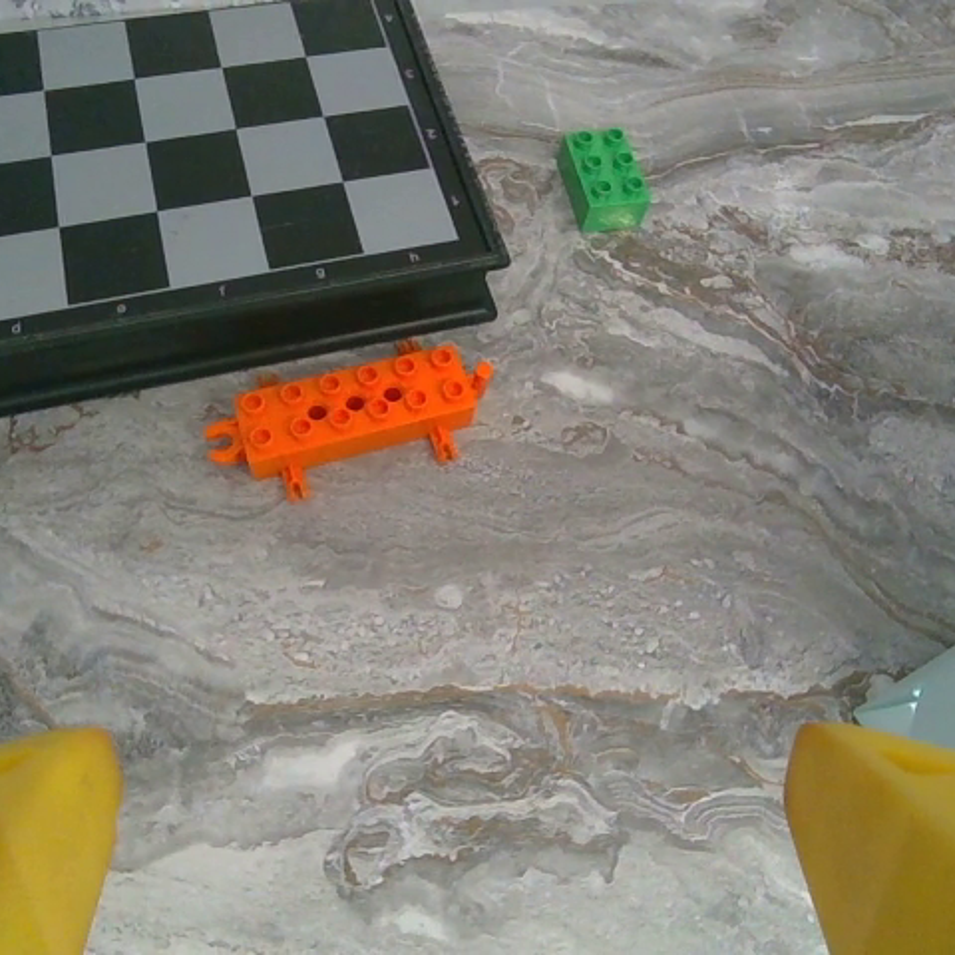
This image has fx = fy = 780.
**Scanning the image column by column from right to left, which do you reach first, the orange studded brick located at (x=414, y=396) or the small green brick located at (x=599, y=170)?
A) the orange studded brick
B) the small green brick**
B)

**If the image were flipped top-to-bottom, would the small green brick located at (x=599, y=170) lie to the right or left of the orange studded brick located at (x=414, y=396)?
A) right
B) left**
A)

